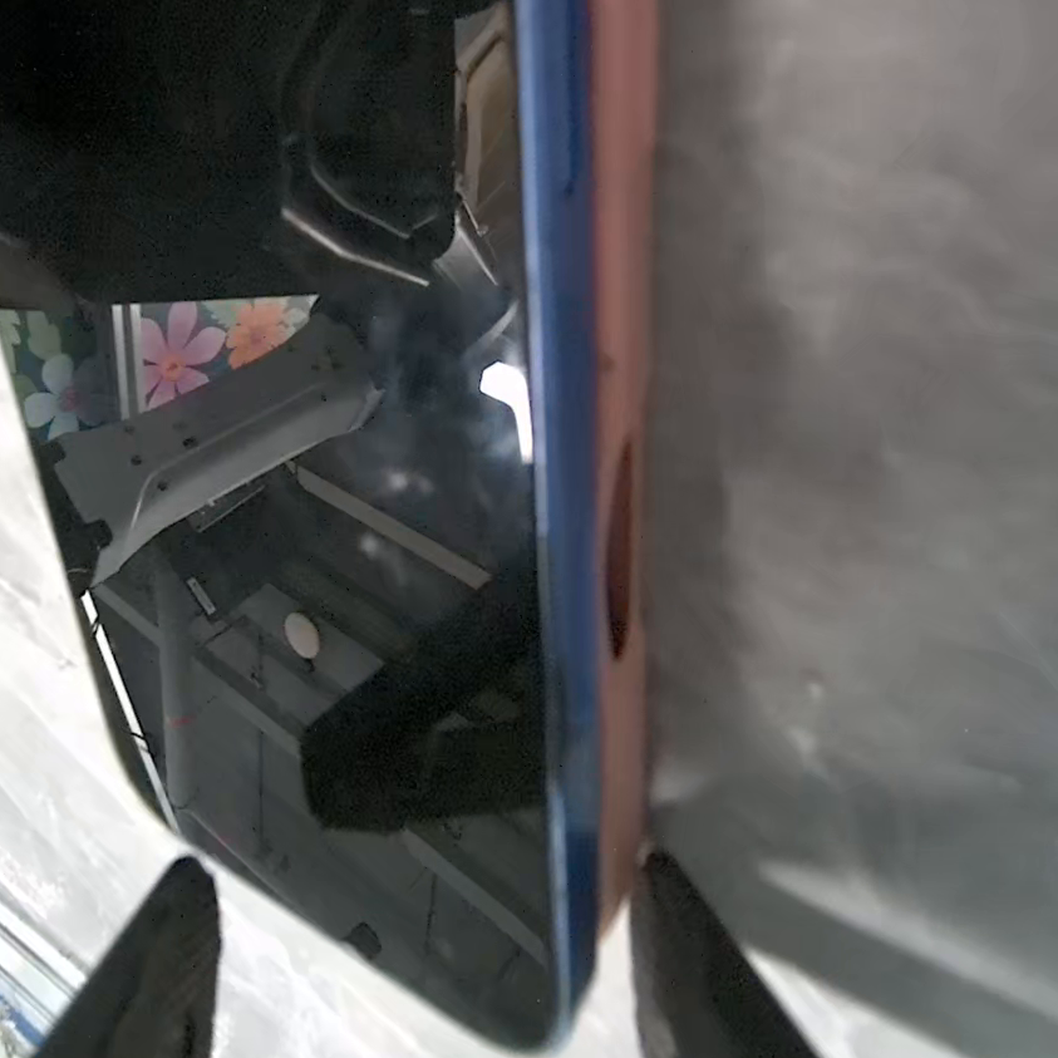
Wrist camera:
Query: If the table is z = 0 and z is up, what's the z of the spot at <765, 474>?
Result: 0 mm
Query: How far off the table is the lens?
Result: 67 mm
